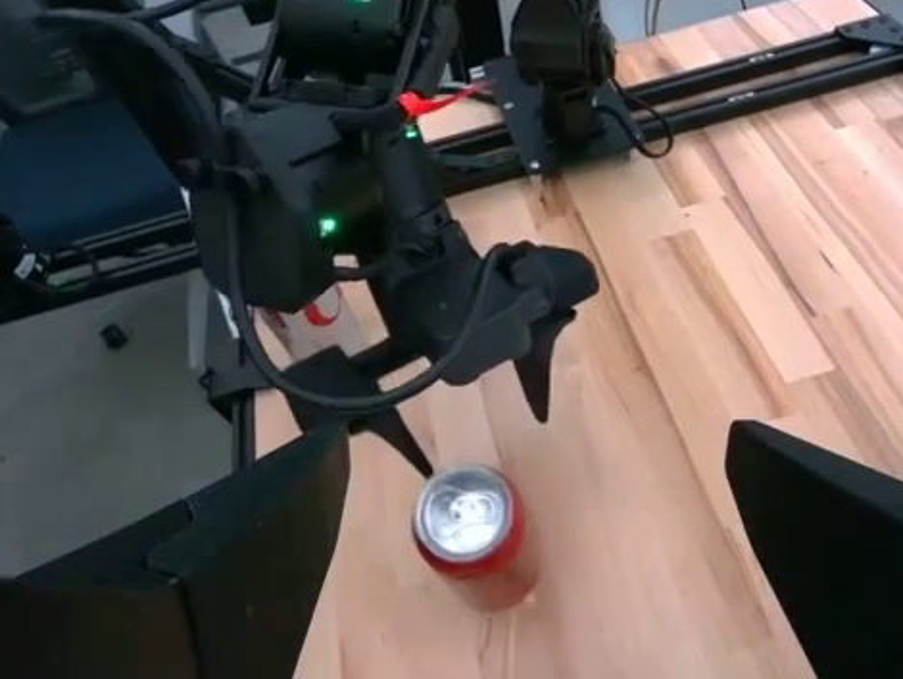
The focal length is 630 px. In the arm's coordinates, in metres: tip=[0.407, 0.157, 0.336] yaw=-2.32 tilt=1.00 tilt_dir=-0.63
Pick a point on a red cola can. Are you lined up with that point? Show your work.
Red cola can: at (473, 541)
Going straight down, the gripper lands: below the image
Gap right in the image ≈ -0.057 m
Gap up in the image ≈ 0.057 m
Image right, in the arm's axes = (cos(yaw), sin(yaw)) = (cos(-2.32), sin(-2.32)) = (-0.681, -0.732)
Image up, in the arm's axes = (-sin(yaw), cos(yaw)) = (0.732, -0.681)
Move = gap right × image right + gap up × image up = -0.057 × (-0.681, -0.732) + 0.057 × (0.732, -0.681) = (0.081, 0.003) m
Goal = tip + move = (0.407, 0.157) + (0.081, 0.003) = (0.488, 0.160) m
Length of the move = √(0.081² + 0.003²) = 0.081 m
Lined up (within 0.02 m)? 0.081 ≥ 0.02, so no
